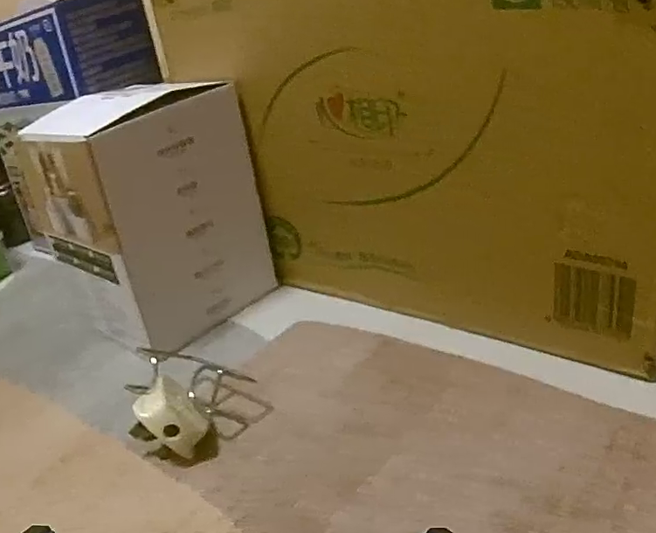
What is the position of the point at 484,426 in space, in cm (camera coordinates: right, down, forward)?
(9.4, 9.1, 37.0)

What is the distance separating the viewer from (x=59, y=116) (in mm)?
479

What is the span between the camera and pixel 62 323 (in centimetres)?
55.6

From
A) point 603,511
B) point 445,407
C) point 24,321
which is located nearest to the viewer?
point 603,511

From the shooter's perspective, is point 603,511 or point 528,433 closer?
point 603,511

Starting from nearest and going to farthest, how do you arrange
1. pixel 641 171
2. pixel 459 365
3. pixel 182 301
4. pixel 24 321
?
1. pixel 641 171
2. pixel 459 365
3. pixel 182 301
4. pixel 24 321

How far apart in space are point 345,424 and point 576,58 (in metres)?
0.254

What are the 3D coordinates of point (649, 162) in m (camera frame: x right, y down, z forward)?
(0.176, -0.062, 0.326)

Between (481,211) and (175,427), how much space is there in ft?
0.761

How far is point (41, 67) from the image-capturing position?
54.3 cm

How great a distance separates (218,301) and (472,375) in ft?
0.685

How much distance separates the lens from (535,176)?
14.75 inches

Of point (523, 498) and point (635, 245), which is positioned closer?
point (523, 498)

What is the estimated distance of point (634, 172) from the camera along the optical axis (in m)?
0.334

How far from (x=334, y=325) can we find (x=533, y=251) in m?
0.165

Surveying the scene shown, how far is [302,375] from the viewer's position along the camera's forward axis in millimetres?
439

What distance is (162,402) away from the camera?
362 millimetres

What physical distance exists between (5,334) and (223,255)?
23.6cm

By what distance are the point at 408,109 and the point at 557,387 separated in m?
0.197

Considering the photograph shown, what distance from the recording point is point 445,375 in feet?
1.374

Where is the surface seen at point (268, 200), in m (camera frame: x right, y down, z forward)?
(-0.047, -0.054, 0.526)

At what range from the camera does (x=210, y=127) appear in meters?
0.473

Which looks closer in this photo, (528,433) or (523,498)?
(523,498)
